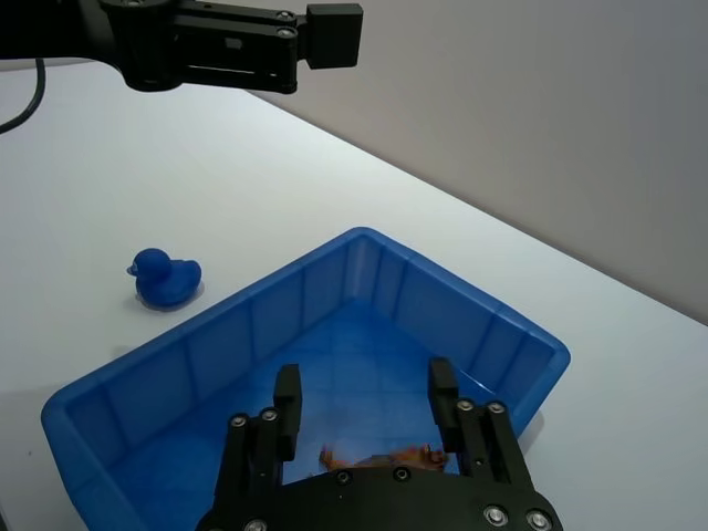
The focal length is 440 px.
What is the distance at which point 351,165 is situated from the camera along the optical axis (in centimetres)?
57.1

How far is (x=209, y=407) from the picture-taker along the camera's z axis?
281 mm

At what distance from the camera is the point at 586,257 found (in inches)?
18.61

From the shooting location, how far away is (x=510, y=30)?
1.413ft

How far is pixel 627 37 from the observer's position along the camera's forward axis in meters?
0.369

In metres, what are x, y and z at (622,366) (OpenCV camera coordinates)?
(0.223, 0.083, 0.357)

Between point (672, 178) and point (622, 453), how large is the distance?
249 millimetres

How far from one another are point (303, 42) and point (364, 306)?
0.248m

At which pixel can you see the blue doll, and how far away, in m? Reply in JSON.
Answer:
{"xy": [166, 279], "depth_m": 0.343}

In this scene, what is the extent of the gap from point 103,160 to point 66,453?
0.418 metres

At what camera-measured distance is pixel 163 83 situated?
0.460 feet

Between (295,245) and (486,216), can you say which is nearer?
(295,245)

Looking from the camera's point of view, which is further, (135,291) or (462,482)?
(135,291)

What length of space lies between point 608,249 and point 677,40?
0.639 feet

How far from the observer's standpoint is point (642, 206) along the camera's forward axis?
0.413 metres

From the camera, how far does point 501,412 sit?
14.4 centimetres

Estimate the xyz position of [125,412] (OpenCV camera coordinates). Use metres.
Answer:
(-0.122, 0.079, 0.234)
